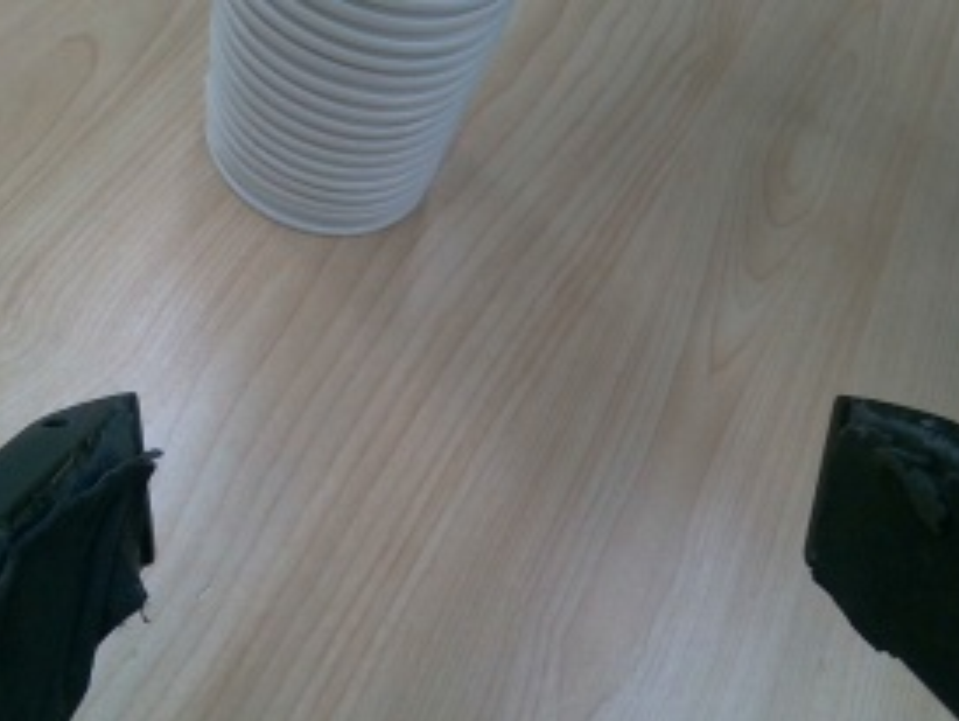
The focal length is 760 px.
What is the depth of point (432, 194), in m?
0.24
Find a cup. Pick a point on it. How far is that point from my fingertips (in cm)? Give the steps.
Where the fingertips would meet: pixel (467, 470), depth ≈ 11.4 cm
Cup: pixel (344, 78), depth ≈ 17.5 cm
Ahead = object depth − fingertip depth = 17.5 − 11.4 = 6.1 cm
Right of the fingertips ≈ -2.3 cm
Down from the fingertips ≈ -8.6 cm
Total distance = √(ahead² + right² + down²) = √(6.1² + (-2.3)² + (-8.6)²) = 10.8 cm
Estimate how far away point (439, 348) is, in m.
0.22
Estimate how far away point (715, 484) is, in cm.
23.1
